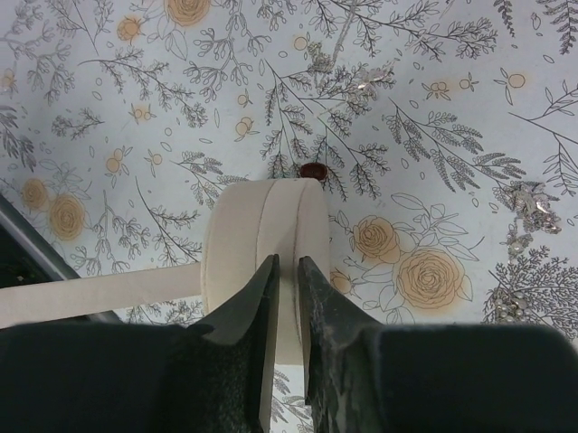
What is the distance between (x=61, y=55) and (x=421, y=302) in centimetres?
34.3

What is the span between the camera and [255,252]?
0.154 m

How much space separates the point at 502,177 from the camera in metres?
0.205

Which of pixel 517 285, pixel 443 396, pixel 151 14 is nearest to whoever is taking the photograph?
pixel 443 396

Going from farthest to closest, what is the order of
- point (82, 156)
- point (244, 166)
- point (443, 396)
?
point (82, 156) → point (244, 166) → point (443, 396)

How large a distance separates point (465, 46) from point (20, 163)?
0.363 meters

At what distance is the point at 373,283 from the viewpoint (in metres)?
0.228

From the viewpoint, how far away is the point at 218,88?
25.7 centimetres

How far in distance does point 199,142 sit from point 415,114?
151 millimetres

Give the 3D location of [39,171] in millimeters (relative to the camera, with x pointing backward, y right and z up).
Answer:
(-308, -217, 39)

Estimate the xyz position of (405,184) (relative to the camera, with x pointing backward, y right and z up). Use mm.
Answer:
(-221, 73, 20)

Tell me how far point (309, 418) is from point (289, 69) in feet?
0.728

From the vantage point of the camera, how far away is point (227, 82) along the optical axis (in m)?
0.255

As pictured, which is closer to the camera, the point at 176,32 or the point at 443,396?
the point at 443,396

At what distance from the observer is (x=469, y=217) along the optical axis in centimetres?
21.1

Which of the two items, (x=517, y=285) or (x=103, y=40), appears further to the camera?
(x=103, y=40)

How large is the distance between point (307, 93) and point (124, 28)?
16.3cm

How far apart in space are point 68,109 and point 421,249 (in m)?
0.300

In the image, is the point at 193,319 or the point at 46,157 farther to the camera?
the point at 46,157

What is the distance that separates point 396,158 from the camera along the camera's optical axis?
222 millimetres

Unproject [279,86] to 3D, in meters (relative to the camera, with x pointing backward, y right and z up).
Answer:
(-0.244, -0.007, 0.089)

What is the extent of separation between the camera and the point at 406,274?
0.729ft

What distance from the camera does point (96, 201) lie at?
11.44 inches
